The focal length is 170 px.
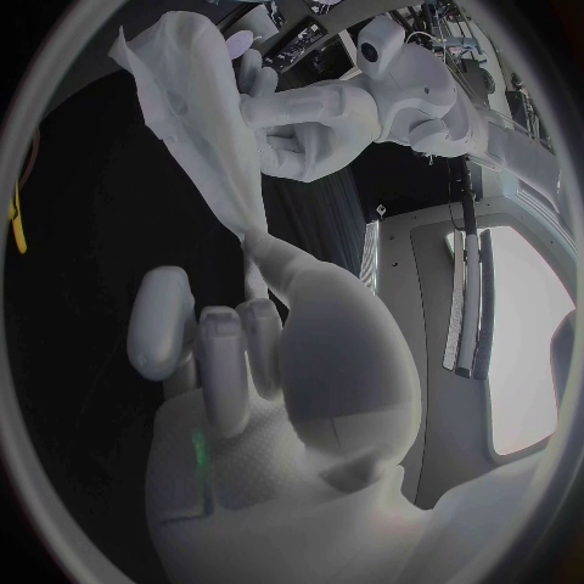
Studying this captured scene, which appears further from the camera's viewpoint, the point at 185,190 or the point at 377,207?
the point at 377,207

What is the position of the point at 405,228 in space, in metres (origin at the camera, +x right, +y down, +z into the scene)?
(1.841, -0.795, 2.085)

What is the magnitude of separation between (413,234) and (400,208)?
1.992 ft

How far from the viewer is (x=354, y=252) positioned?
1.863 m

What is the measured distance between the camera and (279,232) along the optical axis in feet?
2.611

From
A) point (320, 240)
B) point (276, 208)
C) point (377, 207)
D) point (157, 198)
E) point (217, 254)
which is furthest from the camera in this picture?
point (377, 207)

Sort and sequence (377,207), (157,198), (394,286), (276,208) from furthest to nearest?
(377,207) > (394,286) > (276,208) > (157,198)

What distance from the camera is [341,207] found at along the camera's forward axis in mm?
1584

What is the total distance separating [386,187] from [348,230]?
4.291 feet

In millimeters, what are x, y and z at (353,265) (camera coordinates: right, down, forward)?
(769, -243, 1805)

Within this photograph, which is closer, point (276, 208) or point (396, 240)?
point (276, 208)

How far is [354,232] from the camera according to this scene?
193.9cm

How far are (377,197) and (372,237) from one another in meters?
0.607

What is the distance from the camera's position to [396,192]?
2167 mm

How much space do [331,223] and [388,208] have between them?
1.863 metres

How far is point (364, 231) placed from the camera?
2468 millimetres

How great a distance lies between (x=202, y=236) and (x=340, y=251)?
1.247 meters

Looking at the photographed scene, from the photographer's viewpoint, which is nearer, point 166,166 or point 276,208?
point 166,166

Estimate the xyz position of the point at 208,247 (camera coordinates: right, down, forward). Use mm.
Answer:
(-270, -122, 518)

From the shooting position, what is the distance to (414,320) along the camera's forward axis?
4.225 feet

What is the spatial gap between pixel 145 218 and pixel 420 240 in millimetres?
2697

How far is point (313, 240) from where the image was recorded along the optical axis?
106.3 cm

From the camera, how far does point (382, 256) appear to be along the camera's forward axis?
2037 millimetres
